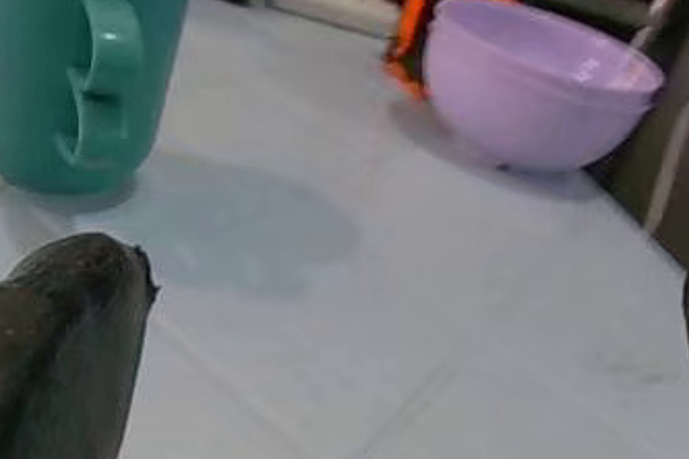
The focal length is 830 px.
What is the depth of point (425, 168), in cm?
47.4
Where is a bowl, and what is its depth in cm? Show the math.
Pixel: (538, 83)
Edges: (425, 55), (635, 125)
Size in the image = sqrt((635 - 425)**2 + (125 - 55)**2) = 221 px
Real size ~ 13.3 cm
Depth = focal length * real size / size in the image = 830 * 13.3 / 221 = 50.0 cm
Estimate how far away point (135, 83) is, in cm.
27.0
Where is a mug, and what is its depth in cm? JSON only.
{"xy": [67, 46], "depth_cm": 27.7}
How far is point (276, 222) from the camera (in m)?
0.357
